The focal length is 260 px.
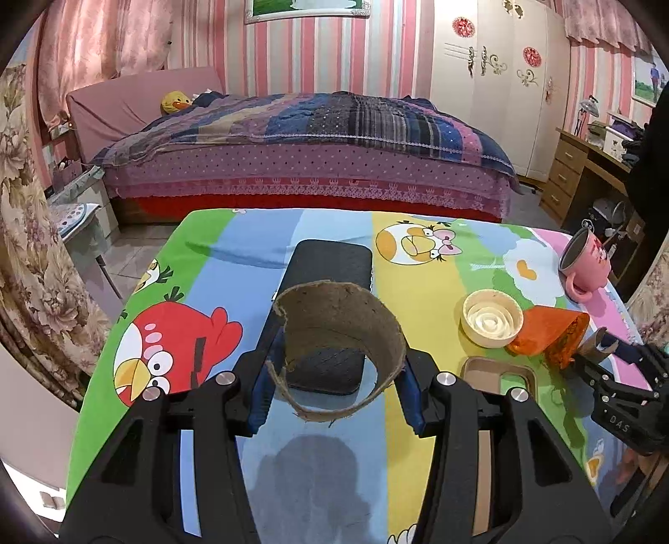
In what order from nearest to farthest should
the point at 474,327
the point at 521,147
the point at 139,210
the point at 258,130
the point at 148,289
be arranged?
the point at 474,327 < the point at 148,289 < the point at 258,130 < the point at 139,210 < the point at 521,147

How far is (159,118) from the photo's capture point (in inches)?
55.15

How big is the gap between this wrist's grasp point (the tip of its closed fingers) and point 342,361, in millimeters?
57

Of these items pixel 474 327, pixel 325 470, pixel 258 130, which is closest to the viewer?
pixel 325 470

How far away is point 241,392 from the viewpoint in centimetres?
7.0

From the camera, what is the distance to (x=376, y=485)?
118mm

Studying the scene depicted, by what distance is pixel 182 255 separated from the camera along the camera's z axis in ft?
0.91

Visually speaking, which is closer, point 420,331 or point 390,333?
point 390,333

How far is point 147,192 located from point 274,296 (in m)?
1.25

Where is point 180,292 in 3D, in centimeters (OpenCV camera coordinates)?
(-16.0, 2.7, 23.4)

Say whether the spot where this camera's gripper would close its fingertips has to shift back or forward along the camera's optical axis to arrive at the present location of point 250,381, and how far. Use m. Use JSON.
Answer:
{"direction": "back", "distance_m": 0.056}

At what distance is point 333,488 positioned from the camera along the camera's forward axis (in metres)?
0.12

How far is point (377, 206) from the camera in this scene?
3.285 feet

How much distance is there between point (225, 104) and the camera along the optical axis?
171.7 centimetres

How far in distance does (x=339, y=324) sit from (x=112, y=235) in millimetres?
1687

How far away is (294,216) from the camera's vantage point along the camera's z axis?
0.34 m

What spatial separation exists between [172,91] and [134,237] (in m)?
1.40

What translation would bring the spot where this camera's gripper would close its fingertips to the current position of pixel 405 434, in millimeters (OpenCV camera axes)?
(49, 80, 14)

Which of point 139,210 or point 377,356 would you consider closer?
point 377,356

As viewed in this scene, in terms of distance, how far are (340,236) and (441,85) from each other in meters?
2.23

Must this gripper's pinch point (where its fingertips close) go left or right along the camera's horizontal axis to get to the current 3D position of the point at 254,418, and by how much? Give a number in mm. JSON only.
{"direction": "left", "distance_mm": 23}

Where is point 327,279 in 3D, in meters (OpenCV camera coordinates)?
(-0.007, 0.011, 0.234)

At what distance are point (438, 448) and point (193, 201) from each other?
49.26 inches

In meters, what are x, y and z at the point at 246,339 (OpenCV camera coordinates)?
(-0.073, 0.060, 0.201)

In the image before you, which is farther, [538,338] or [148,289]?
[148,289]

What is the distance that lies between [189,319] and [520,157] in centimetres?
286.9

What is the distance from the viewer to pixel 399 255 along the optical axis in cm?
27.9
